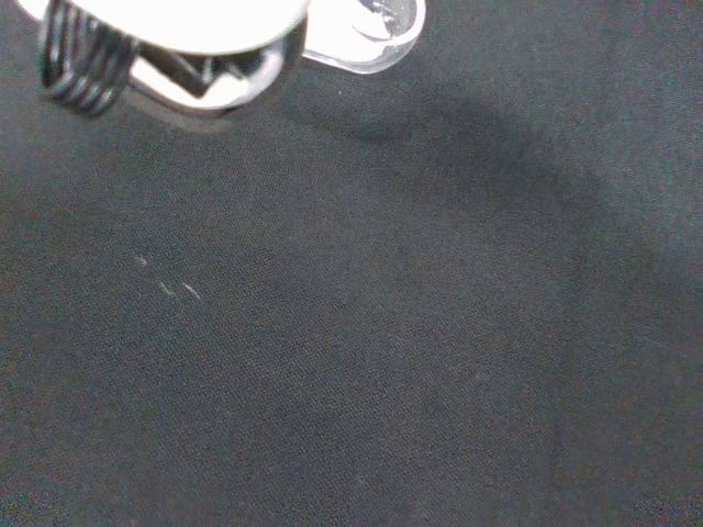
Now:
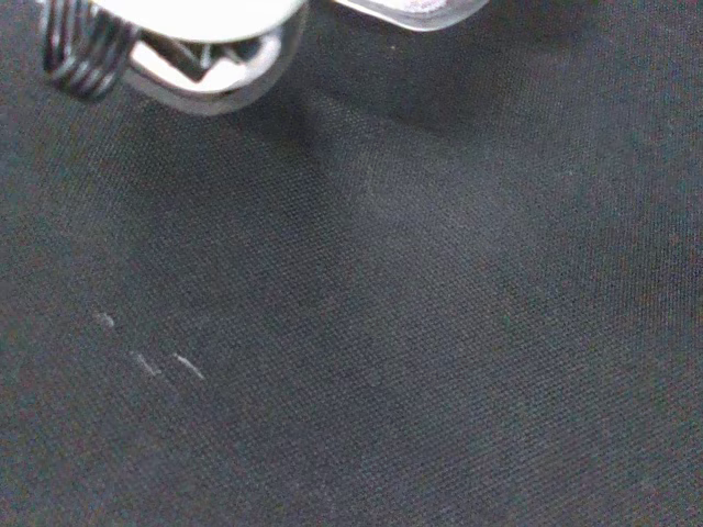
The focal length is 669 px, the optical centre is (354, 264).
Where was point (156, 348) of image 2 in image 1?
[171, 279]
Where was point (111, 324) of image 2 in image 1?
[145, 263]
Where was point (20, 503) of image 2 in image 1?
[85, 364]
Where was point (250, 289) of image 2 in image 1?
[233, 247]
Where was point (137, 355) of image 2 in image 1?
[160, 282]
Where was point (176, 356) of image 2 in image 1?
[184, 284]
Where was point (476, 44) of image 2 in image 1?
[401, 91]
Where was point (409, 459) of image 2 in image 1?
[326, 355]
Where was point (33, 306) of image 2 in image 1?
[97, 250]
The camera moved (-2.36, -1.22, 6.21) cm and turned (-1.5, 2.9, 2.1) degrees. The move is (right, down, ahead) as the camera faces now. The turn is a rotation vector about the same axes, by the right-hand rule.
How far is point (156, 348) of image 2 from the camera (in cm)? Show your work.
In image 1: (171, 279)
Lens distortion: small
Corrected for the turn = (171, 279) rotated by (1.5, -2.9, -2.1) degrees = (135, 269)
Shift in y = 269 - 348 = -79 px
Pixels from centre = 269 - 264 = 5 px
Depth = (focal length × move down - pixels from centre × move ahead) / shift = (669 × (-1.22) - 5 × 6.21) / (-79) = (-816.18 - 31.05) / (-79) = -847.23 / (-79) = 10.7 cm
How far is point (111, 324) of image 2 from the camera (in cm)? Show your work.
In image 1: (145, 263)
Lens distortion: small
Corrected for the turn = (145, 263) rotated by (1.5, -2.9, -2.1) degrees = (107, 254)
Shift in y = 254 - 324 = -70 px
Pixels from centre = 254 - 264 = -10 px
Depth = (focal length × move down - pixels from centre × move ahead) / shift = (669 × (-1.22) - (-10) × 6.21) / (-70) = (-816.18 - (-62.1)) / (-70) = -754.08 / (-70) = 10.8 cm
